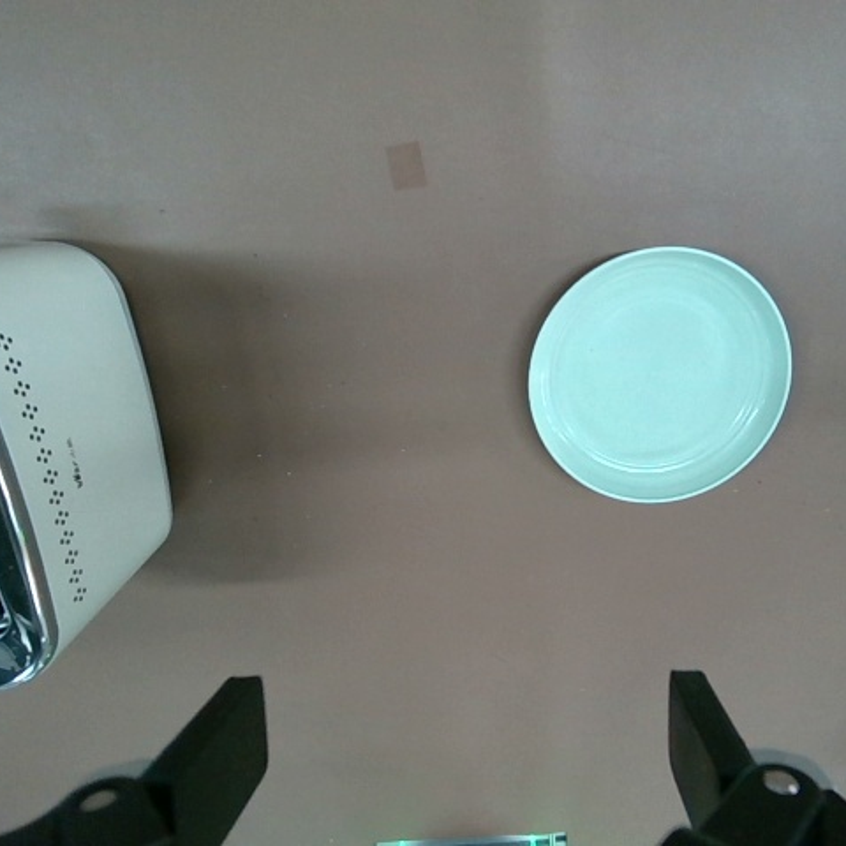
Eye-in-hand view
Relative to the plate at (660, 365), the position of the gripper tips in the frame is lower.
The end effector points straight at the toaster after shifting 25.8 cm left and 1.0 cm up.
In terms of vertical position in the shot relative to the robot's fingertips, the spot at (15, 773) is further down.
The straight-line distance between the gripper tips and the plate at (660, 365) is 39.8 cm.
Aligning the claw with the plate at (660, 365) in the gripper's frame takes 12.1 cm right and 8.0 cm up.
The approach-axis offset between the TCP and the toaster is 23.3 cm.
